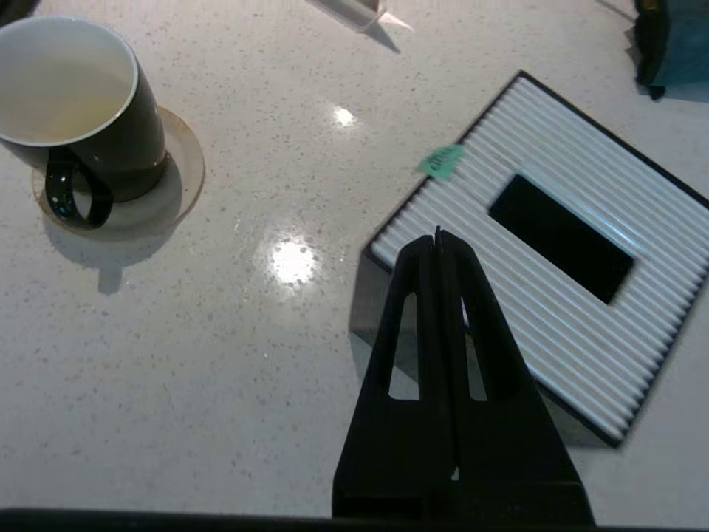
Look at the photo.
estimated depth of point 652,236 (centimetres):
21
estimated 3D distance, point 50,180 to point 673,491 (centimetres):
44
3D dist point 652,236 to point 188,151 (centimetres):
32
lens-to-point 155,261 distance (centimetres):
35
